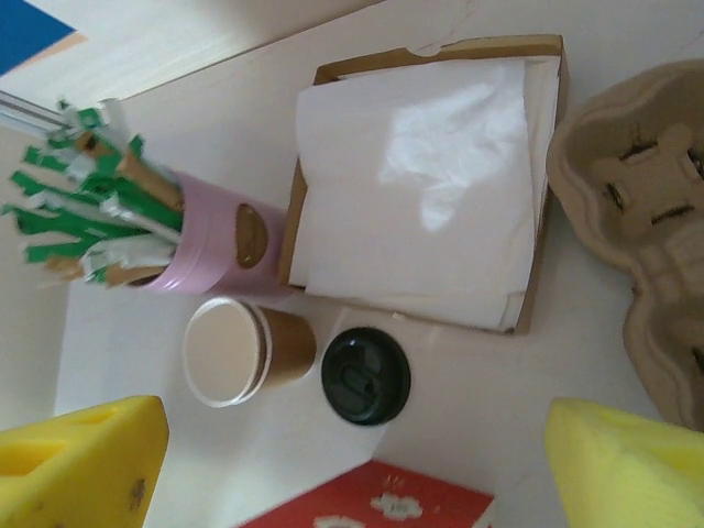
Is it accurate to tell a viewer of this photo that the loose black lid sits on the left side of the unlidded tan cup? no
Of the two ends of the x-interval covering the unlidded tan cup and the loose black lid, which, right or left, is set by the unlidded tan cup? left
